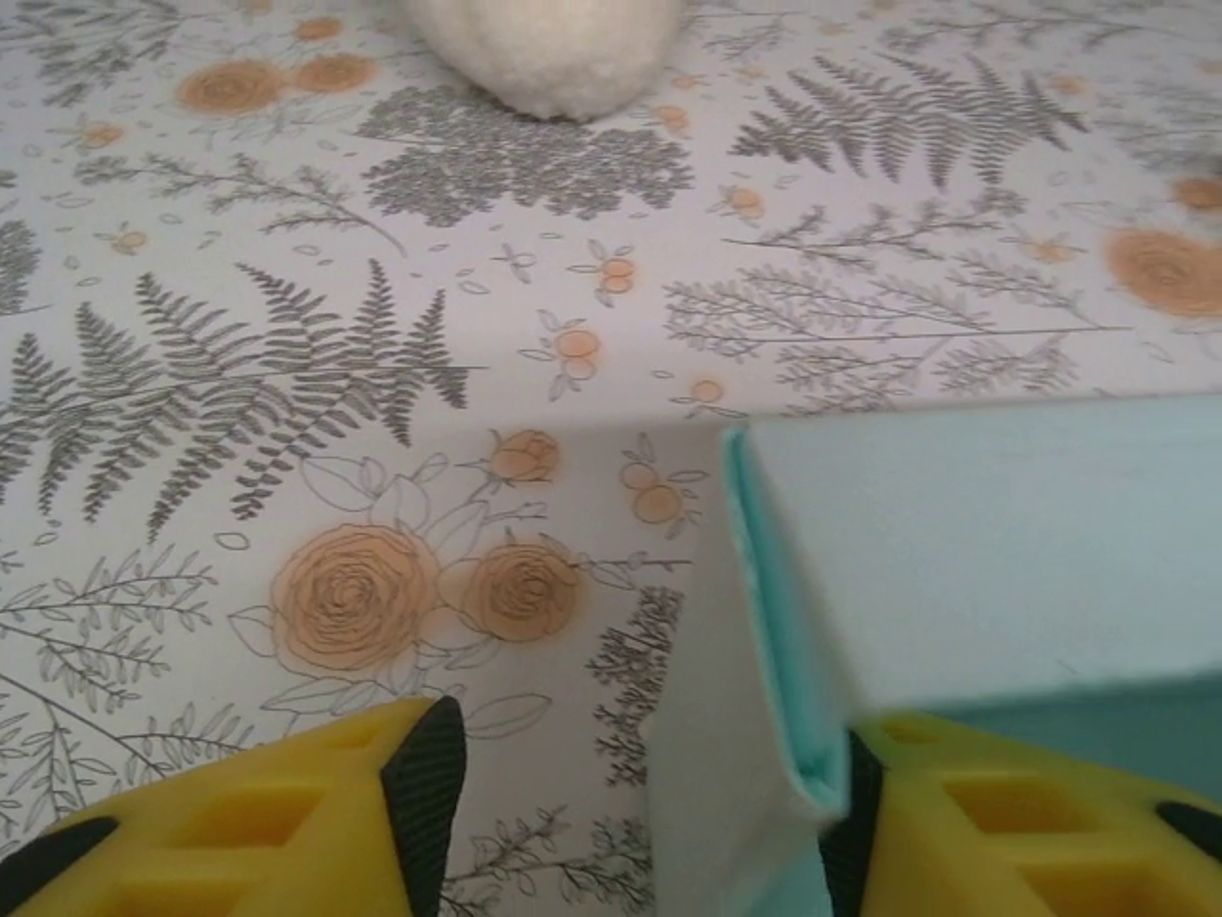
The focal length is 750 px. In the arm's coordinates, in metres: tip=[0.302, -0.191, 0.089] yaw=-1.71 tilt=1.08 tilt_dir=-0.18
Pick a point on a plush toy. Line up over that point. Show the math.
Plush toy: at (558, 58)
Going straight down, the gripper lands at: (603, 835)
Offset right in the picture ≈ -0.020 m
Offset up in the picture ≈ 0.234 m
Picture right, in the arm's axes = (cos(yaw), sin(yaw)) = (cos(-1.71), sin(-1.71)) = (-0.139, -0.990)
Picture up, in the arm's axes = (-sin(yaw), cos(yaw)) = (0.990, -0.139)
Move = offset right * picture right + offset up * picture up = -0.020 * (-0.139, -0.990) + 0.234 * (0.990, -0.139) = (0.234, -0.013) m
Goal = tip + move = (0.302, -0.191) + (0.234, -0.013) = (0.536, -0.204) m
Length of the move = sqrt(0.234^2 + (-0.013)^2) = 0.234 m
Already lined up (within 0.02 m)? 0.234 >= 0.02, so no
